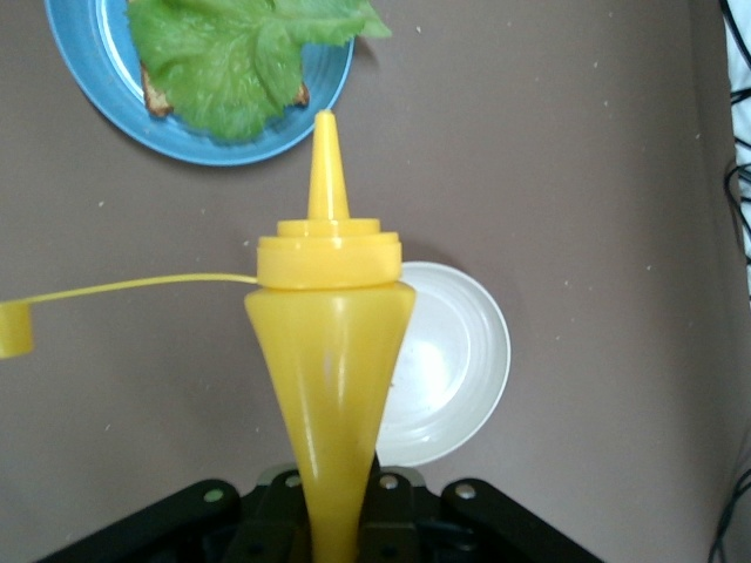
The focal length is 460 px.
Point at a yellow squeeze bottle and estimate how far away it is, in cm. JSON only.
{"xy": [330, 311], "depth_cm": 10.5}
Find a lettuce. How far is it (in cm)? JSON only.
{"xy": [223, 58], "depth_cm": 31.1}
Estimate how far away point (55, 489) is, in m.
0.385
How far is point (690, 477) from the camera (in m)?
0.567
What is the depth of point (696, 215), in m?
0.475
